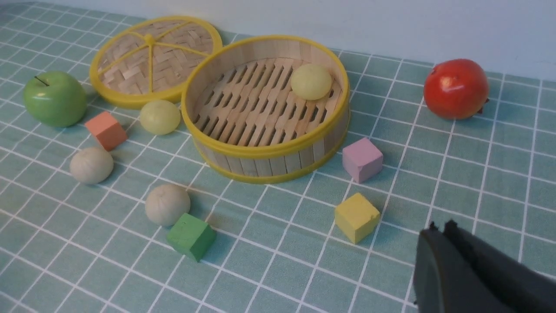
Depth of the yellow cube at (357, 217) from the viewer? 41.7 centimeters.
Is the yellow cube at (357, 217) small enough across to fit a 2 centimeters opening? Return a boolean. False
